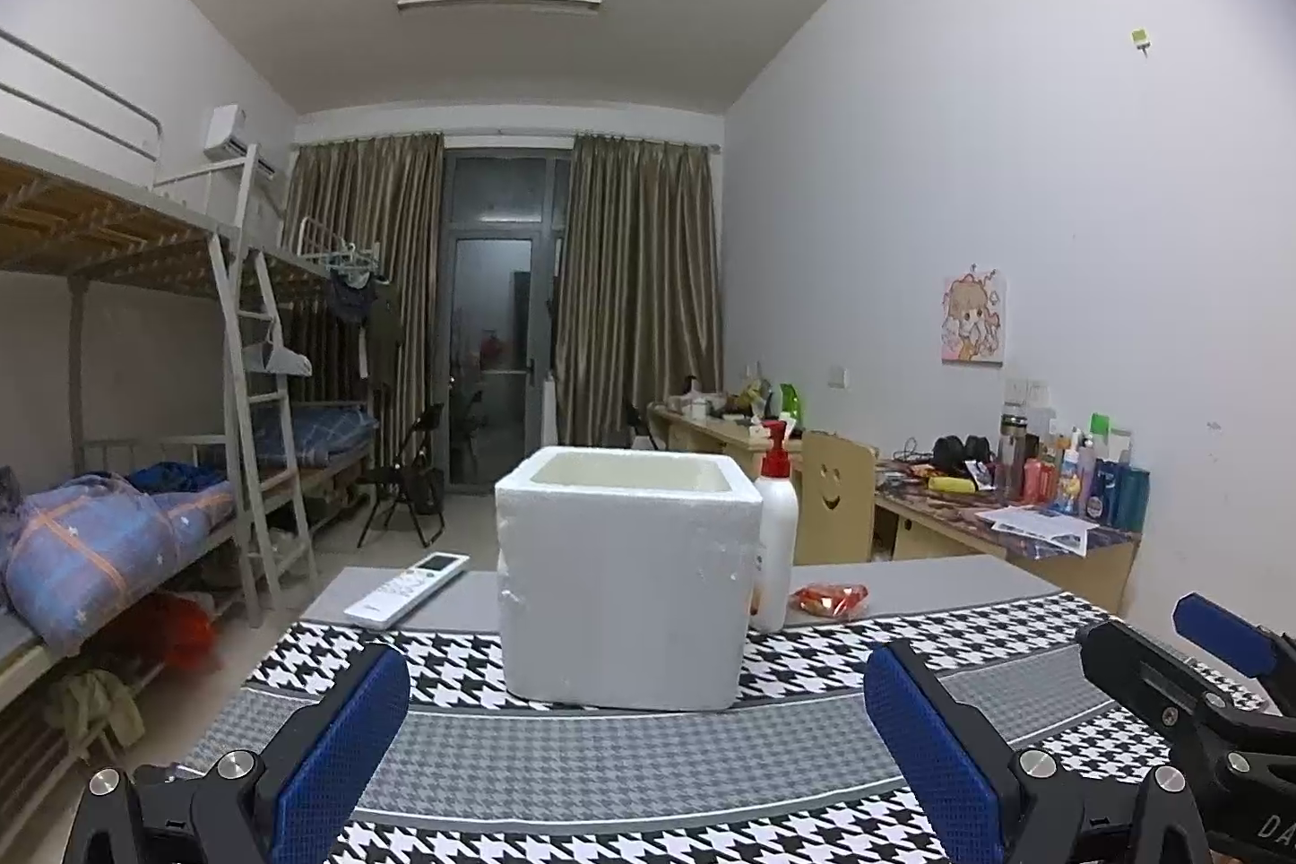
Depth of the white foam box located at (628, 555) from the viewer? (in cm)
approx. 34.9 centimetres
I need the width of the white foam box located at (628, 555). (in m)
approx. 0.166 metres
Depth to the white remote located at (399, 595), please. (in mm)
approx. 496 millimetres
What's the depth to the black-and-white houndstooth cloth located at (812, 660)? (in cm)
approx. 45.2 centimetres
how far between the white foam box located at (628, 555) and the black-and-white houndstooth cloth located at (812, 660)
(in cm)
approx. 22.0 centimetres
